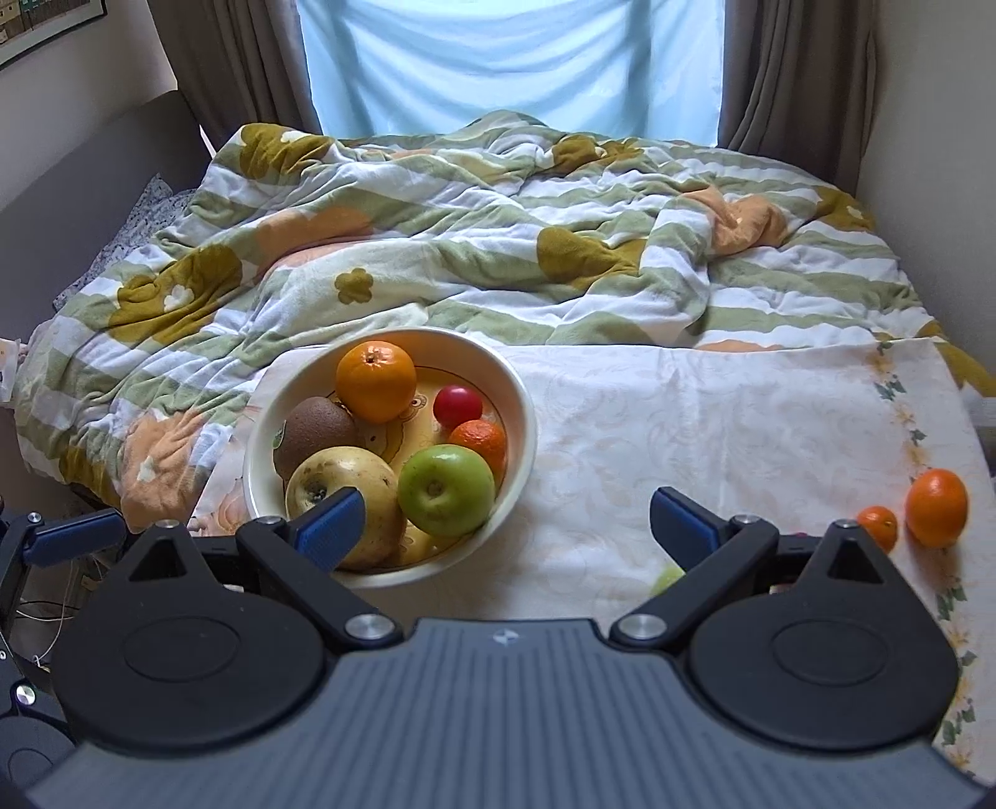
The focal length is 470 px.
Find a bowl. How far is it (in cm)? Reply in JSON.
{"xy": [441, 355], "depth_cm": 34.0}
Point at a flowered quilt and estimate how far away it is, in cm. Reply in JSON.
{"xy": [510, 228], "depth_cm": 72.9}
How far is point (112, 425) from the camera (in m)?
0.595
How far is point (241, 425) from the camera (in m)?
0.330
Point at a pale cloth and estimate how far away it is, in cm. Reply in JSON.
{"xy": [800, 439], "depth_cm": 28.3}
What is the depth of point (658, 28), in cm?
99.5
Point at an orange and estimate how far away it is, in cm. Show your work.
Pixel: (375, 374)
Opposite edges: (348, 351), (405, 408)
Size in the image = sqrt((405 - 348)**2 + (408 - 351)**2) = 81 px
True size ~ 5.5 cm
Distance = focal length * true size / size in the image = 470 * 5.5 / 81 = 31.9 cm
